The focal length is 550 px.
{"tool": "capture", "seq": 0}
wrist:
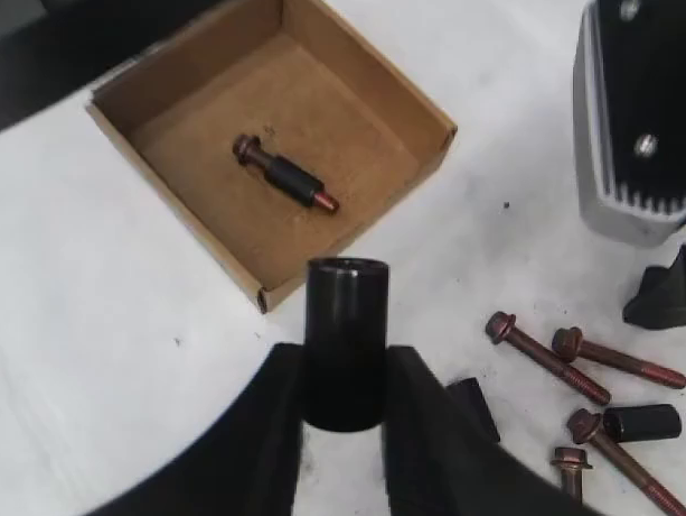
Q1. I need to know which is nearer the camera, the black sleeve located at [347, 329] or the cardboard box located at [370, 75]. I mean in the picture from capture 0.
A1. black sleeve

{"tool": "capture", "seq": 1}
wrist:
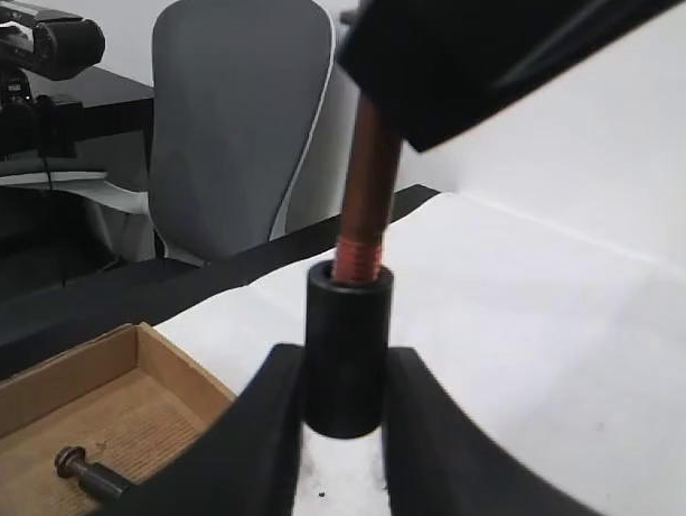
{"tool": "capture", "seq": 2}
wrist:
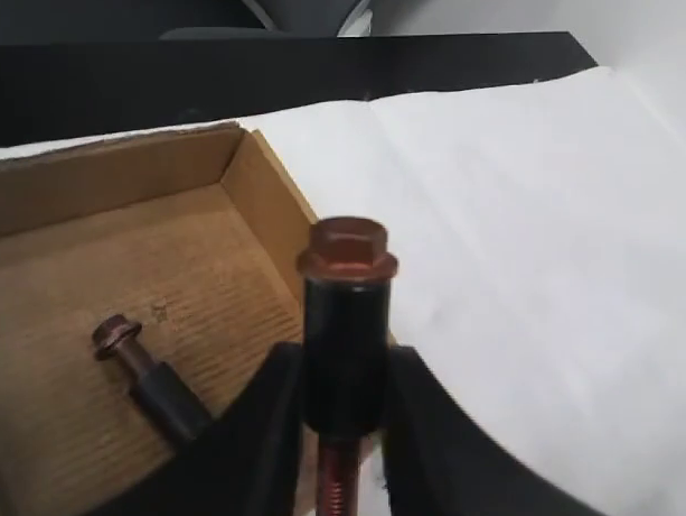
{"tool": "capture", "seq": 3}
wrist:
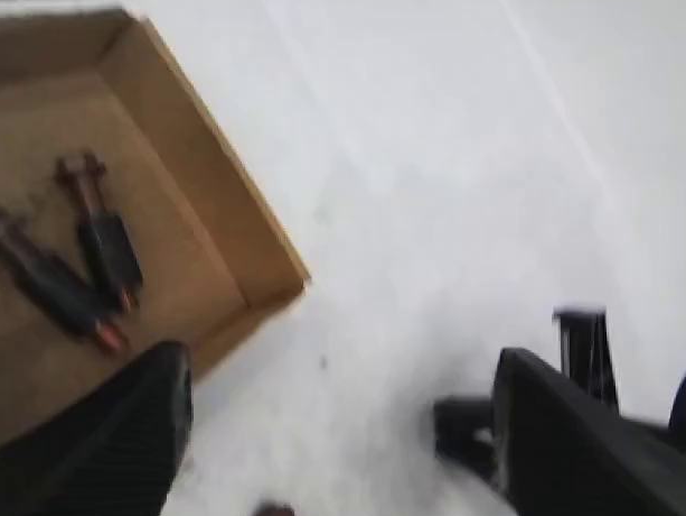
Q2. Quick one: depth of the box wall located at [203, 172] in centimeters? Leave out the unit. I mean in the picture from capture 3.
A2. 25.6

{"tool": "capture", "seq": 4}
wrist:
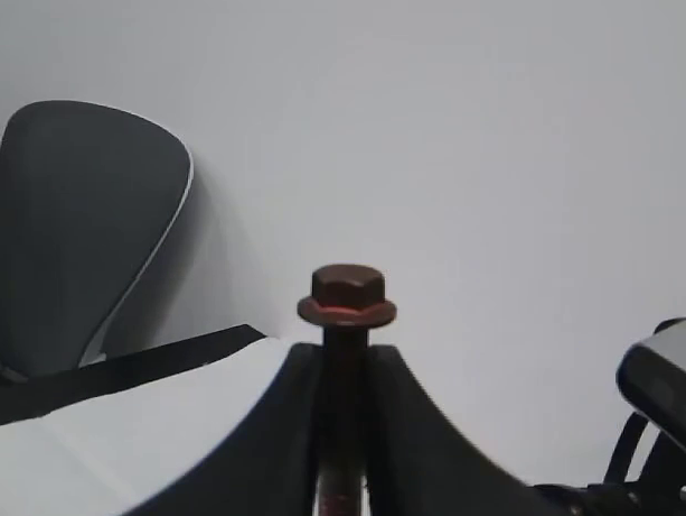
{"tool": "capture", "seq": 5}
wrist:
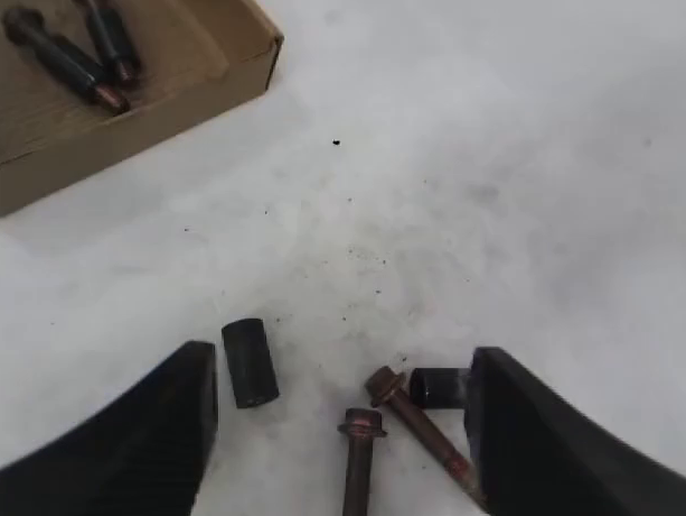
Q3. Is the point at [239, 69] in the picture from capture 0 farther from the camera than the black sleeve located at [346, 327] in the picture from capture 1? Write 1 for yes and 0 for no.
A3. 1

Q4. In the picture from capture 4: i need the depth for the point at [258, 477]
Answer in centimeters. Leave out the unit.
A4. 7.0

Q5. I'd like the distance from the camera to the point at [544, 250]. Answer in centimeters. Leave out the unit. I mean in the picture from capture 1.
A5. 66.8

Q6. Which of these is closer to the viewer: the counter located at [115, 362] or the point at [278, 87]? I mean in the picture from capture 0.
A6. counter located at [115, 362]

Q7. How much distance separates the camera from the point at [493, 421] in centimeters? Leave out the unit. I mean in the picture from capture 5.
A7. 10.5

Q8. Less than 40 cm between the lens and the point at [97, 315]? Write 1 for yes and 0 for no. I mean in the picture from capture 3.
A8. 1

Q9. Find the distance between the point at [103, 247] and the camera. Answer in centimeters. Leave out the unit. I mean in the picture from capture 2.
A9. 25.1

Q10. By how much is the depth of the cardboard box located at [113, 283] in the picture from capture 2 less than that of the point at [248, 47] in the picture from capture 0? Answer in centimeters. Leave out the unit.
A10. 12.9

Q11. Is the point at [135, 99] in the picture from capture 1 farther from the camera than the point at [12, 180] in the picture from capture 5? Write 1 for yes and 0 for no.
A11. 1

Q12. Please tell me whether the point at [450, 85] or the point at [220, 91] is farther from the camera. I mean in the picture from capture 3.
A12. point at [450, 85]

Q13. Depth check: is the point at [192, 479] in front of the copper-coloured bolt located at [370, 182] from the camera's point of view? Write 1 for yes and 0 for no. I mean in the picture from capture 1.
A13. 1

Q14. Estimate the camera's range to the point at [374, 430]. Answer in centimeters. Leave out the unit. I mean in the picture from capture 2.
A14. 11.8

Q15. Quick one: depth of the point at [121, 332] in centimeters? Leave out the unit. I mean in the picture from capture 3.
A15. 23.3

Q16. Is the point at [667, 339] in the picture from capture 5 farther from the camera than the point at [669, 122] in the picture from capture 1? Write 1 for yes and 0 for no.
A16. 0

